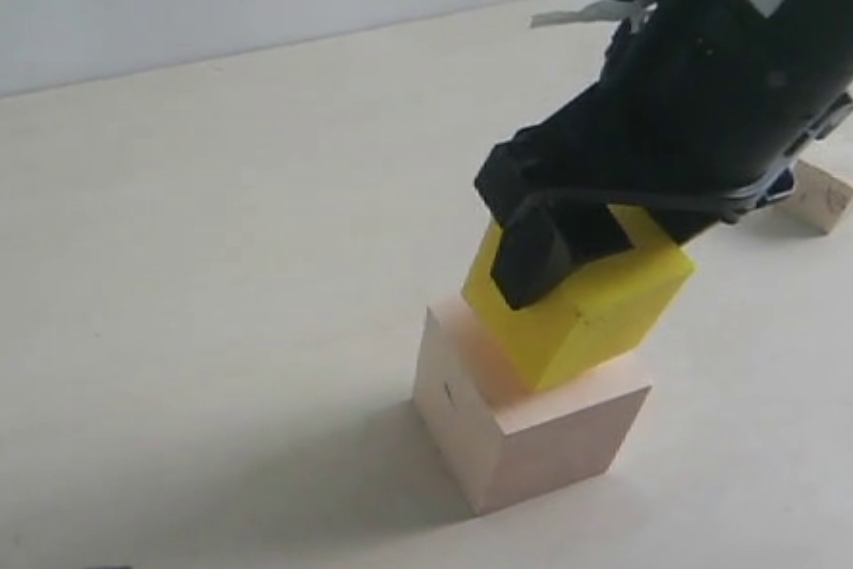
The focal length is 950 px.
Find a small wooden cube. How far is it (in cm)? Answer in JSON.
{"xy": [514, 442], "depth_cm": 42.6}
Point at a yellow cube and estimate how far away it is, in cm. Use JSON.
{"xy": [595, 317], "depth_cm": 37.6}
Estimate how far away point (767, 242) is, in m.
0.60
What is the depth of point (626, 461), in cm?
50.2
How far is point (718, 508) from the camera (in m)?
0.49
